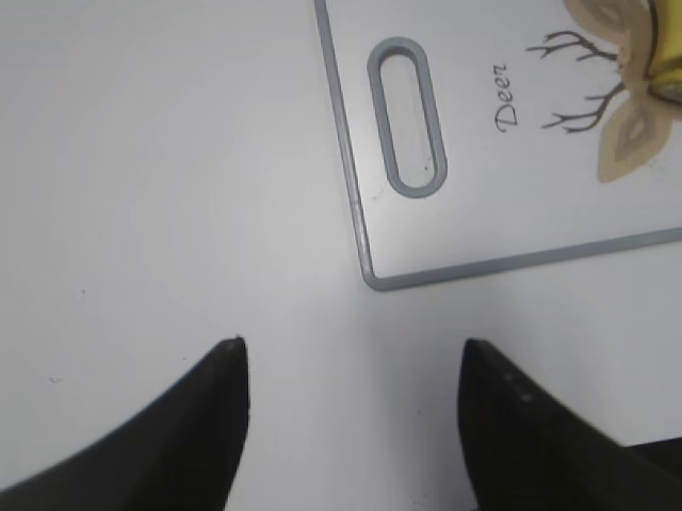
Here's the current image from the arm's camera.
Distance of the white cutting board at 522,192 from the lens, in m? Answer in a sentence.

The camera is 0.341 metres from the white cutting board at 522,192.

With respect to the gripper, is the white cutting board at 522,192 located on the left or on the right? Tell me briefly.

Right for the white cutting board at 522,192.

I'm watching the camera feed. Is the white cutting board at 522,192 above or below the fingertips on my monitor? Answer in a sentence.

The white cutting board at 522,192 appears above the fingertips in the picture.

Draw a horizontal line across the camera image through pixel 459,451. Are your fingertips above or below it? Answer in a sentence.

The fingertips appear above pixel 459,451 in the camera image.

